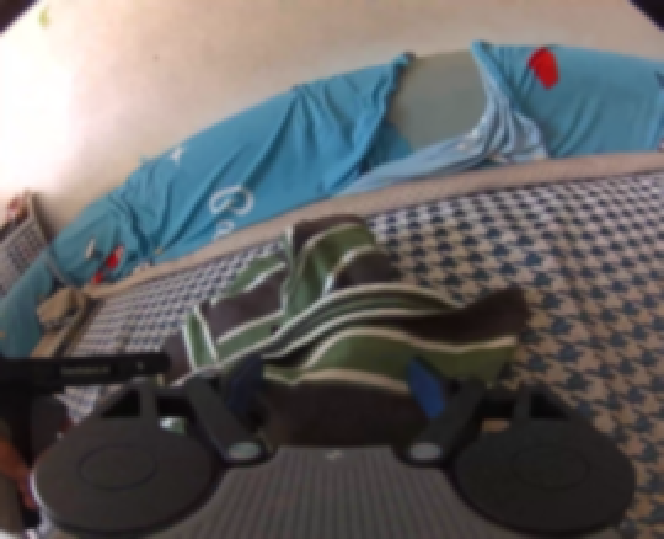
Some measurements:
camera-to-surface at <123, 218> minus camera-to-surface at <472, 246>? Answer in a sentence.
The depth gap between the surface at <472, 246> and the farther surface at <123, 218> is 7.5 inches.
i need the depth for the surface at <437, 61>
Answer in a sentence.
The surface at <437, 61> has a depth from the camera of 11.2 inches.
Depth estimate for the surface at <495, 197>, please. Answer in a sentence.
The surface at <495, 197> sits 11.5 inches from the camera.
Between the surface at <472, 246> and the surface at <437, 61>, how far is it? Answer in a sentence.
The vector from the surface at <437, 61> to the surface at <472, 246> has a length of 9.5 inches.
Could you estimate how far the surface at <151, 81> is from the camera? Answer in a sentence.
The camera is separated from the surface at <151, 81> by 14.5 inches.
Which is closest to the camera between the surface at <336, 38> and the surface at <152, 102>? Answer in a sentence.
Looking at the surface at <336, 38> and the surface at <152, 102>, the camera sits closer to the surface at <336, 38>.
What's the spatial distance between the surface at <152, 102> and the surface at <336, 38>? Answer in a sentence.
The real-world distance between the surface at <152, 102> and the surface at <336, 38> is approximately 12.8 inches.
